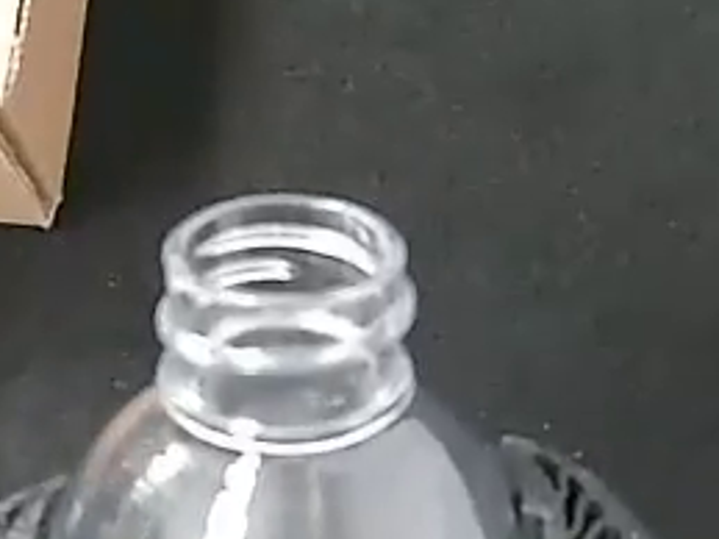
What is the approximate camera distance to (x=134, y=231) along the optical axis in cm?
23.9

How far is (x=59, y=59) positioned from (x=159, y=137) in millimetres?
25

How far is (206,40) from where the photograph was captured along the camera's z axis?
0.249 m

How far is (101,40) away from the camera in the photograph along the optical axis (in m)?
0.250

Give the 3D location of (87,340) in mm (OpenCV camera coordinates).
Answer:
(-50, 13, 233)

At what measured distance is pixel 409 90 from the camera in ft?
0.806

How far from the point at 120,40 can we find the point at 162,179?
30 mm

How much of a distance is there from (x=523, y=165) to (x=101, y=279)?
8.3 centimetres

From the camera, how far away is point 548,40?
248 millimetres

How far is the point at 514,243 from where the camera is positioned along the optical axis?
0.236m

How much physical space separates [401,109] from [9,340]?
86 mm

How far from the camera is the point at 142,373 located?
0.758ft

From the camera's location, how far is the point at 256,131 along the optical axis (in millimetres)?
244

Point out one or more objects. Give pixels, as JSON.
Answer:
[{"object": "upright clear bottle", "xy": [284, 340]}]

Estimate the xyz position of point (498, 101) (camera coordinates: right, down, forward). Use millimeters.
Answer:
(27, -32, 245)
